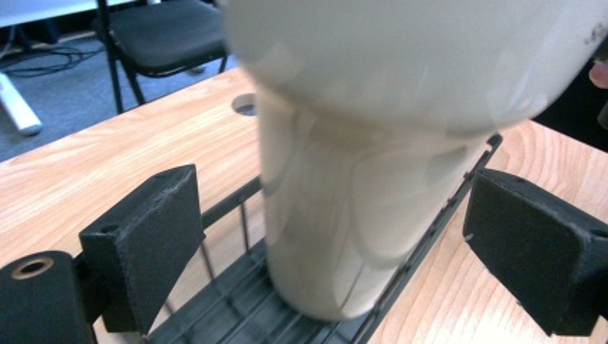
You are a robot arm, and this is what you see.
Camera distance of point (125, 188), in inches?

Roughly 11.1 in

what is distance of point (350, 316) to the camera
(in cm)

Roughly 20.4 cm

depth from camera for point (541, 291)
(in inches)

Roughly 2.7 in

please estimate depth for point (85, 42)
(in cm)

Roughly 178.0 cm

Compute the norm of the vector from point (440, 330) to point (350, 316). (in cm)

Roughly 6.8 cm

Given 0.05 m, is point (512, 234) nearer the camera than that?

No

